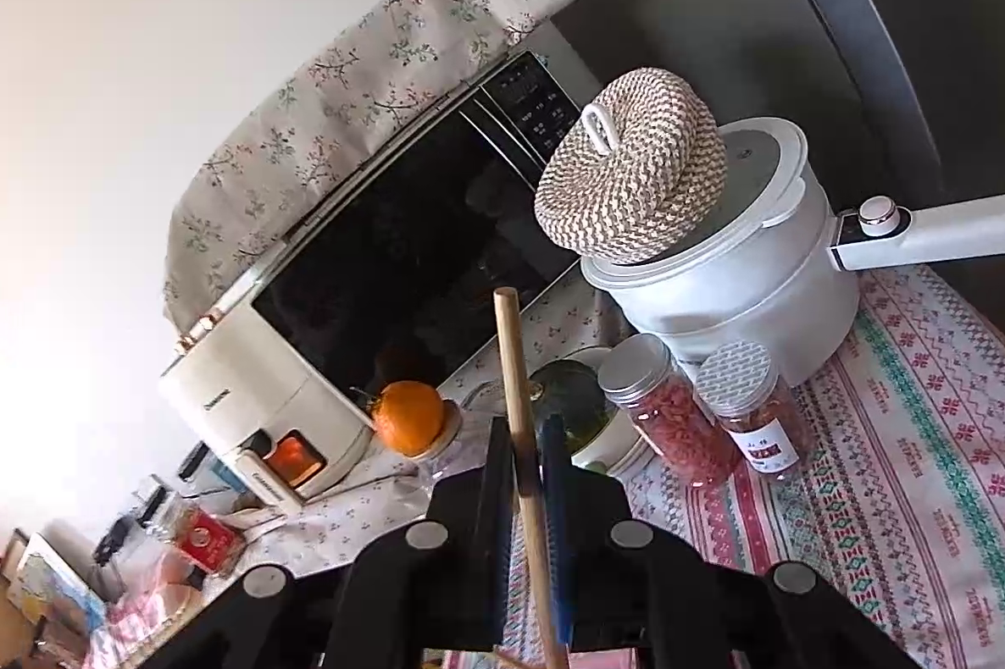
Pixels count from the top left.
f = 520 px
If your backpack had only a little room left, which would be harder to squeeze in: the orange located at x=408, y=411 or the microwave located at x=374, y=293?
the microwave
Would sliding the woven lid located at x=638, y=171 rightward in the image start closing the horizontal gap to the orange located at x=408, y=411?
no
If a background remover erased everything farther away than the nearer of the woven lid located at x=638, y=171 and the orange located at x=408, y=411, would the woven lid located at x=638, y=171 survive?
yes
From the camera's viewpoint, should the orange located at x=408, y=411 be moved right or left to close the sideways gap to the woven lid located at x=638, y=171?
right
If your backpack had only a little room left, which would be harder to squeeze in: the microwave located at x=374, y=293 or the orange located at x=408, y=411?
the microwave
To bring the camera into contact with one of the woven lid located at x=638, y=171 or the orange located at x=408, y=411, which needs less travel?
the woven lid
